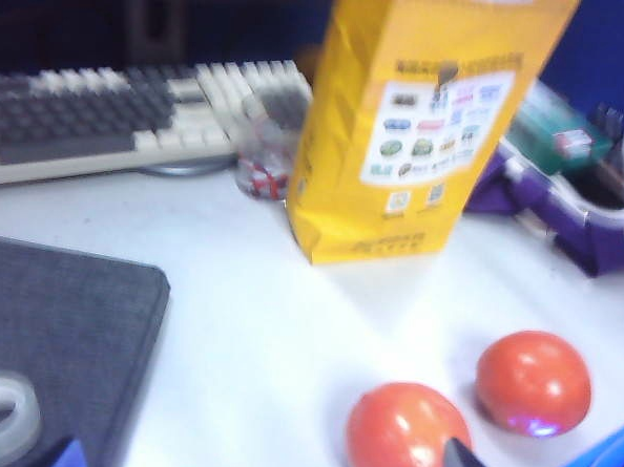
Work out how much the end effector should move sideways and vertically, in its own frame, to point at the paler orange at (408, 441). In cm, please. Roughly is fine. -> The alignment correction needed for the paler orange at (408, 441) in gripper coordinates is 7 centimetres right and 14 centimetres down.
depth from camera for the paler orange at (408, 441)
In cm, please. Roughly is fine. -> The image puts the paler orange at (408, 441) at a depth of 27 centimetres.
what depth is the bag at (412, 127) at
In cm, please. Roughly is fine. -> The bag at (412, 127) is at a depth of 35 centimetres.
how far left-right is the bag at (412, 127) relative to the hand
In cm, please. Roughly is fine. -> Measured sideways from the fingers, the position of the bag at (412, 127) is 8 centimetres right.
